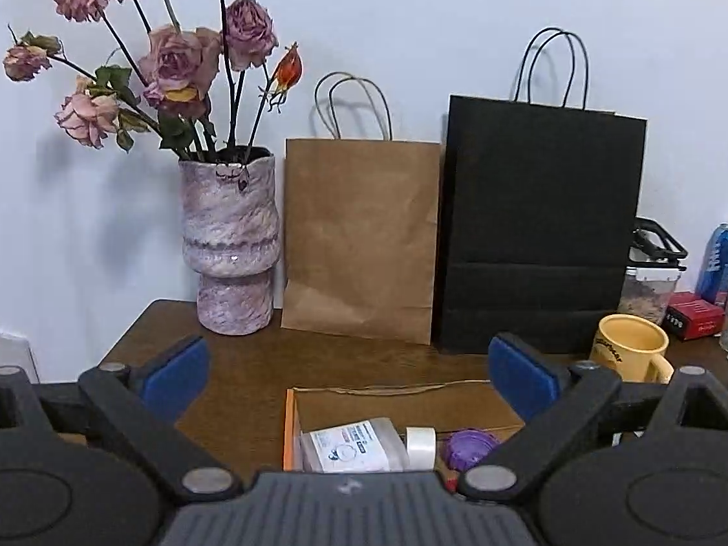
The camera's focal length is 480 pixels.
Of the two, the cardboard box seen at (449, 406) and the vase, the one nearest the camera is the cardboard box.
The width across the vase works out to 126 mm.
In terms of distance to the camera, between the black paper bag seen at (538, 184) and the white roll the larger belongs to the black paper bag.
